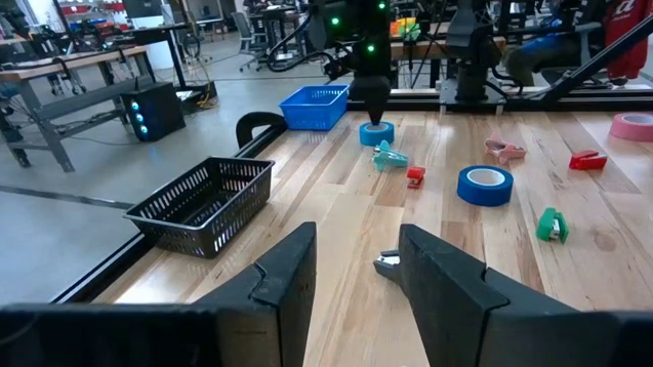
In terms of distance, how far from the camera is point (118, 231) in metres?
1.97

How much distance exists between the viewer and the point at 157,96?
324.2 centimetres

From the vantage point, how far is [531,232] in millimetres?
346

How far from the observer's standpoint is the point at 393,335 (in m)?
0.26

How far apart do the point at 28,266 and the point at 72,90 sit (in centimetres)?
205.4

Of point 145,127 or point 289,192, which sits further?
point 145,127

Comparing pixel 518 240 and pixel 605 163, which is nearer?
pixel 518 240

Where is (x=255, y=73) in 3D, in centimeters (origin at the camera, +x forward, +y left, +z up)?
(539.3, 114.5, 178.3)

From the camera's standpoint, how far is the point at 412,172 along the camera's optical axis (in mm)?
451

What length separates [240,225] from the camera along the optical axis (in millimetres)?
403

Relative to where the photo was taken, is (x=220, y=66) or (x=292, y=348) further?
(x=220, y=66)

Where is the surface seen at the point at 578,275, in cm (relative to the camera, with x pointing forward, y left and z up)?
(28.9, -22.5, -8.2)

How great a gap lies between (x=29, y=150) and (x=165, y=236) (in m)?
4.07

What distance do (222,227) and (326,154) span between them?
25.8 cm

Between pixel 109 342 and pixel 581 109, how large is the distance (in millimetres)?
807

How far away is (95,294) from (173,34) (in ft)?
14.05

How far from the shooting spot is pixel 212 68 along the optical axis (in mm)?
5433

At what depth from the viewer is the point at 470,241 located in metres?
0.34

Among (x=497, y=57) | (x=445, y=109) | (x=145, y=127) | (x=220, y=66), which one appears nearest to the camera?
(x=497, y=57)

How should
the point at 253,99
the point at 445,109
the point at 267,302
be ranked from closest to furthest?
1. the point at 267,302
2. the point at 445,109
3. the point at 253,99

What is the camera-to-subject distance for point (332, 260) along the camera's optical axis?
1.119 feet

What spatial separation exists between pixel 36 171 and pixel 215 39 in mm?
3692

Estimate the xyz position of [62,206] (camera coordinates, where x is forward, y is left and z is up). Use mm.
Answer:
(2328, 1861, -163)
